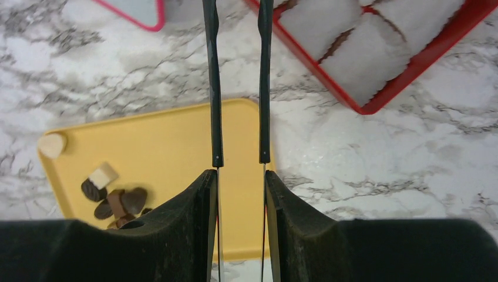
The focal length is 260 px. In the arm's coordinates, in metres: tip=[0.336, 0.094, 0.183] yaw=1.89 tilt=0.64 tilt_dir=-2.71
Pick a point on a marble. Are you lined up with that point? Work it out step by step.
Marble: at (401, 163)
Going straight down, the gripper lands at: (257, 125)
Gap right in the picture ≈ 0.177 m
Gap up in the picture ≈ -0.046 m
Picture right, in the arm's axes = (cos(yaw), sin(yaw)) = (cos(1.89), sin(1.89)) = (-0.314, 0.949)
Picture up, in the arm's axes = (-sin(yaw), cos(yaw)) = (-0.949, -0.314)
Move = gap right * picture right + gap up * picture up = 0.177 * (-0.314, 0.949) + (-0.046) * (-0.949, -0.314) = (-0.012, 0.182) m
Target = tip + move = (0.336, 0.094) + (-0.012, 0.182) = (0.324, 0.276) m
Distance to move = sqrt((-0.012)^2 + 0.182^2) = 0.182 m
Lined up (within 0.02 m)? 0.182 >= 0.02, so no
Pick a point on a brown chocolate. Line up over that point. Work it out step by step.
Brown chocolate: at (103, 212)
Going straight down, the gripper lands at: (257, 125)
Gap right in the picture ≈ -0.212 m
Gap up in the picture ≈ -0.122 m
Picture right, in the arm's axes = (cos(yaw), sin(yaw)) = (cos(1.89), sin(1.89)) = (-0.314, 0.949)
Picture up, in the arm's axes = (-sin(yaw), cos(yaw)) = (-0.949, -0.314)
Move = gap right * picture right + gap up * picture up = -0.212 * (-0.314, 0.949) + (-0.122) * (-0.949, -0.314) = (0.182, -0.163) m
Target = tip + move = (0.336, 0.094) + (0.182, -0.163) = (0.518, -0.069) m
Distance to move = sqrt(0.182^2 + (-0.163)^2) = 0.244 m
Lined up to begin with (within 0.02 m)? 0.244 >= 0.02, so no
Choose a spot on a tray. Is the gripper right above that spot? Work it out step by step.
Tray: at (152, 145)
Going straight down, the gripper lands at: (257, 125)
Gap right in the picture ≈ -0.135 m
Gap up in the picture ≈ -0.027 m
Picture right, in the arm's axes = (cos(yaw), sin(yaw)) = (cos(1.89), sin(1.89)) = (-0.314, 0.949)
Picture up, in the arm's axes = (-sin(yaw), cos(yaw)) = (-0.949, -0.314)
Move = gap right * picture right + gap up * picture up = -0.135 * (-0.314, 0.949) + (-0.027) * (-0.949, -0.314) = (0.068, -0.120) m
Target = tip + move = (0.336, 0.094) + (0.068, -0.120) = (0.404, -0.026) m
Distance to move = sqrt(0.068^2 + (-0.120)^2) = 0.138 m
Lined up (within 0.02 m)? 0.138 >= 0.02, so no
